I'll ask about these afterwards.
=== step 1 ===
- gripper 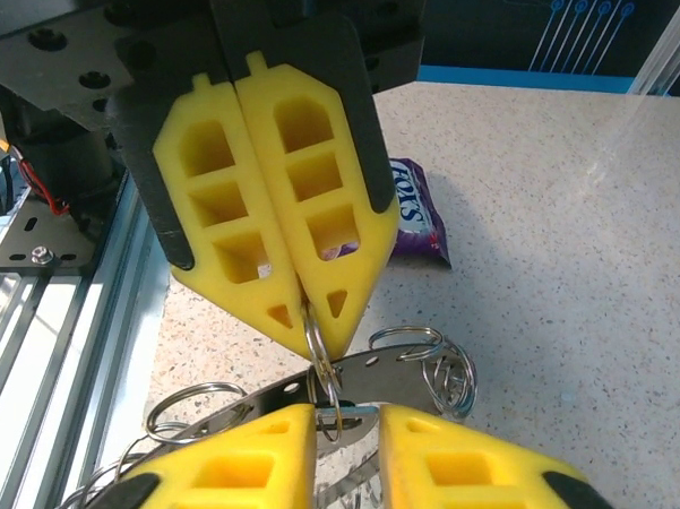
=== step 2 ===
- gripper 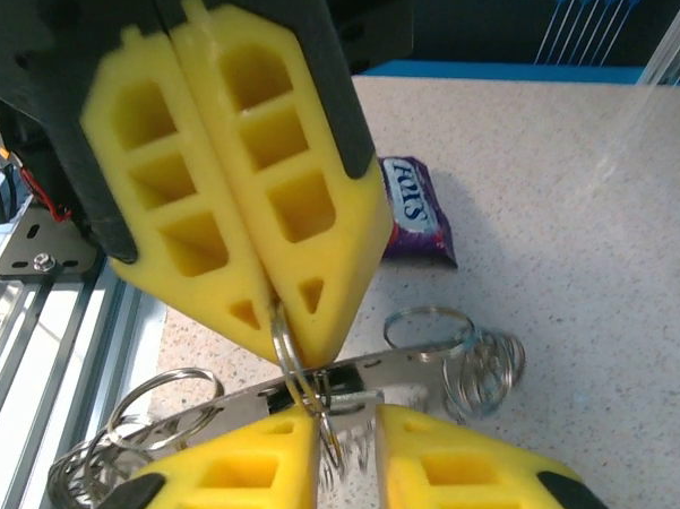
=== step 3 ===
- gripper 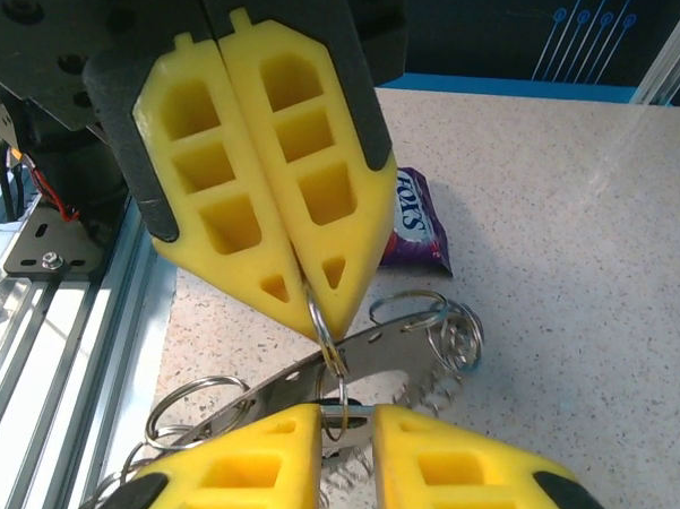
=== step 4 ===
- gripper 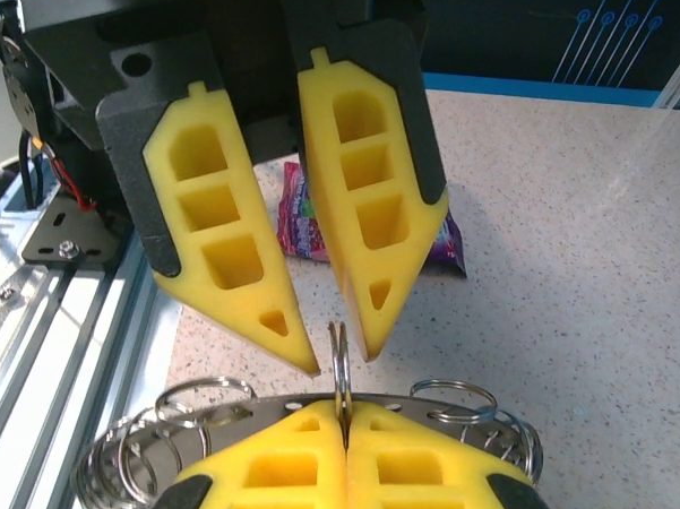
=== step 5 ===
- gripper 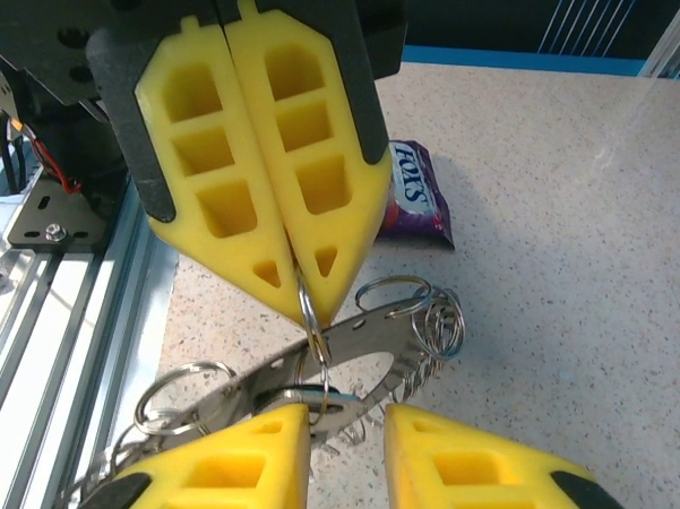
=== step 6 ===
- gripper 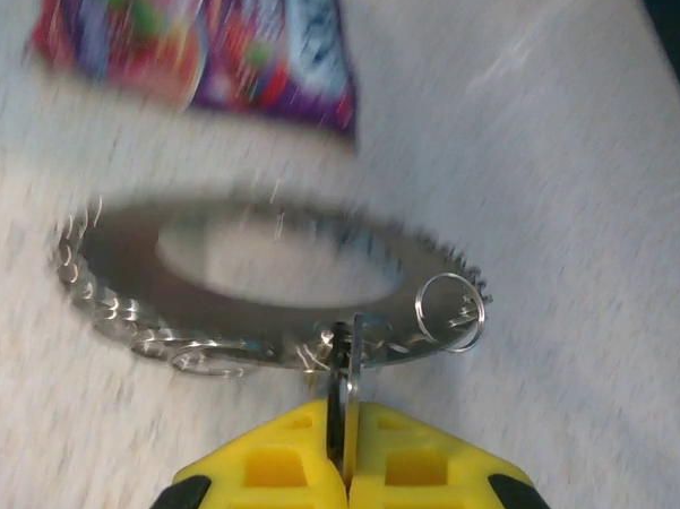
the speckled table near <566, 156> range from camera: 14 inches
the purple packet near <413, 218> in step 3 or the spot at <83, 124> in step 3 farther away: the purple packet near <413, 218> in step 3
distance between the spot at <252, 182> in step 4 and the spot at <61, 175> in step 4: 13 inches
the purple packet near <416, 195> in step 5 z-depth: 15 inches
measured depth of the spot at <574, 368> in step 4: 13 inches
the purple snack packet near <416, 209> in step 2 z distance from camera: 15 inches
